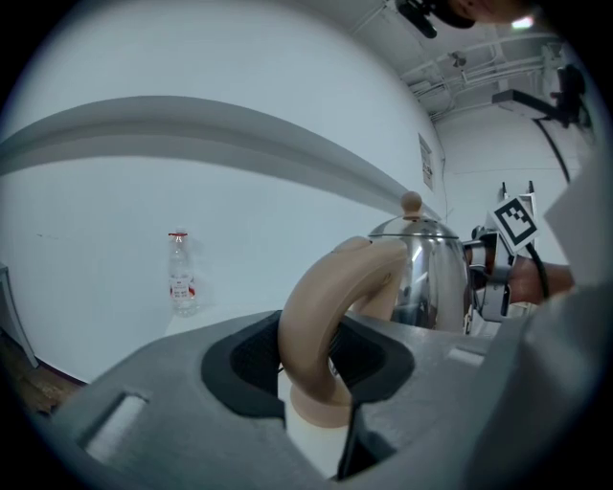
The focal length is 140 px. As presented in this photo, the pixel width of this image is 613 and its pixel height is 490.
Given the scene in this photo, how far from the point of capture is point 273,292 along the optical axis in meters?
0.62

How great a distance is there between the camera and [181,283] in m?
0.38

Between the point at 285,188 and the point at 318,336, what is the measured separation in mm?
599

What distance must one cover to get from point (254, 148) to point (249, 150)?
0.071 ft

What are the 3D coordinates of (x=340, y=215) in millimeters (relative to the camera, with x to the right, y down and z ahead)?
(180, -155, 754)

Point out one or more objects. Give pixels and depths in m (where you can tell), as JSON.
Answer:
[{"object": "wooden lid knob", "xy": [412, 202]}, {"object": "beige handle", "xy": [326, 316], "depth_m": 0.083}]

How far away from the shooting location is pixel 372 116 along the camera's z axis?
60.1 centimetres

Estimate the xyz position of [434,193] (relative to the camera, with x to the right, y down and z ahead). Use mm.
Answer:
(1338, -537, 1184)

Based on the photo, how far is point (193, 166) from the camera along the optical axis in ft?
1.34

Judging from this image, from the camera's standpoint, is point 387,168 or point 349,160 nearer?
point 349,160

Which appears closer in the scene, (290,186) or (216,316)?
(216,316)

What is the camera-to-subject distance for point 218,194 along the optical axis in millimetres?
469

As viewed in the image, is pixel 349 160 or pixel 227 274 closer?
pixel 227 274

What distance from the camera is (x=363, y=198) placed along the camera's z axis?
82.9 cm

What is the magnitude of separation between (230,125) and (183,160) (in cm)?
21.2

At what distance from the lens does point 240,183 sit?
501 millimetres

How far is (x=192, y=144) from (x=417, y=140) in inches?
62.18

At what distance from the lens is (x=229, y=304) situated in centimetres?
52.6
